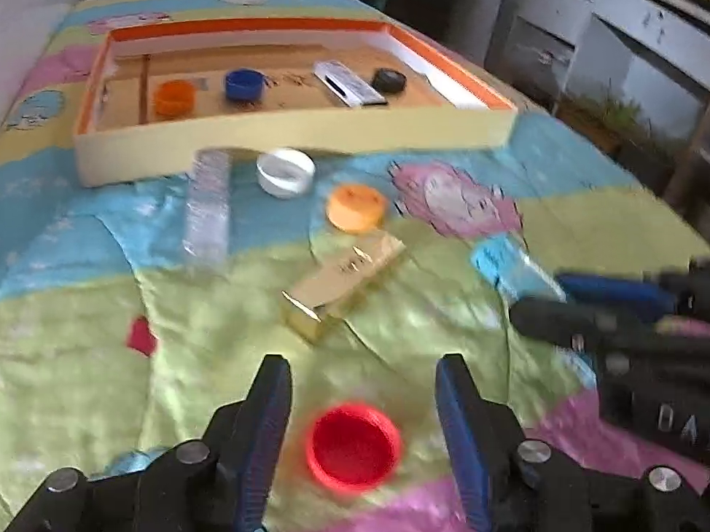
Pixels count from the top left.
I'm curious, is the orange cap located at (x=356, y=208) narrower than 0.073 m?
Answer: Yep
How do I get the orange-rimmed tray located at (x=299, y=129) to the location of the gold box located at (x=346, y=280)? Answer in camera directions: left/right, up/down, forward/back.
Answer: Right: 0.03 m; down: 0.08 m; back: 0.07 m
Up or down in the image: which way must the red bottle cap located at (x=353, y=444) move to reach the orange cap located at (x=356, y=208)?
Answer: Up
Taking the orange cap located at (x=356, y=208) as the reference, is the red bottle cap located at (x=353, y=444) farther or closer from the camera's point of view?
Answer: Closer
